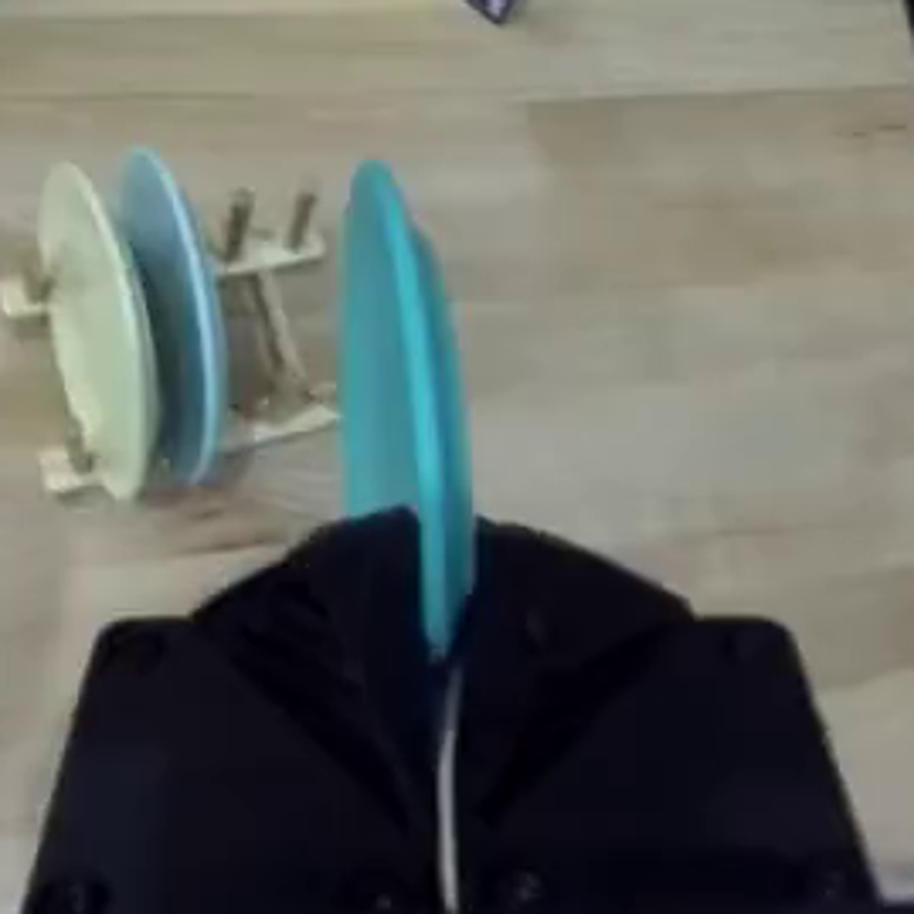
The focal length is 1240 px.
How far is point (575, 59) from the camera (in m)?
0.567
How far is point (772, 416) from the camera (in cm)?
55.2
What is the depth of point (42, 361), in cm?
47.9
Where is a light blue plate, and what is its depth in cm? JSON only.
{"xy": [157, 222], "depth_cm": 39.4}
